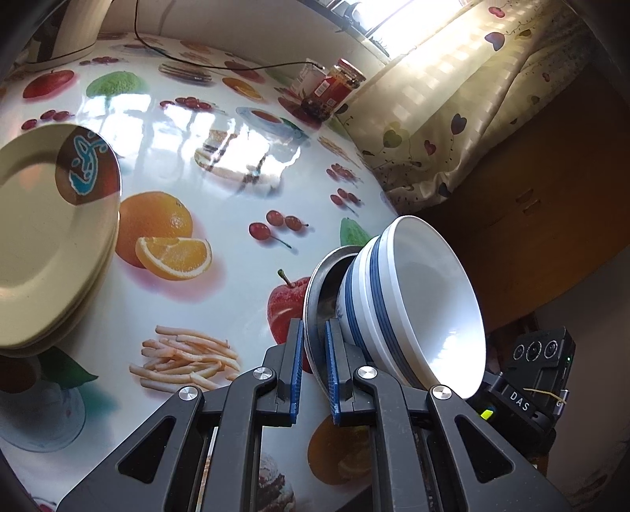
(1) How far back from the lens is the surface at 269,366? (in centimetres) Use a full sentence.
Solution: The surface at 269,366 lies at roughly 8.4 cm from the camera.
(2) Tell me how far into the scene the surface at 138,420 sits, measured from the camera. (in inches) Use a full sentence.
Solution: The camera is separated from the surface at 138,420 by 3.3 in.
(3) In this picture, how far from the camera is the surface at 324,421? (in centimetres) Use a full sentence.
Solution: From where the picture was taken, the surface at 324,421 is about 15.3 cm away.
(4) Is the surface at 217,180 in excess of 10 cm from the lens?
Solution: yep
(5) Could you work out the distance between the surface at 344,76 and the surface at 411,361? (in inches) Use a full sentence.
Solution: Measured in 3D, the distance from the surface at 344,76 to the surface at 411,361 is 17.8 in.
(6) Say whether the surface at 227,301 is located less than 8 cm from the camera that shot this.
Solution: nope
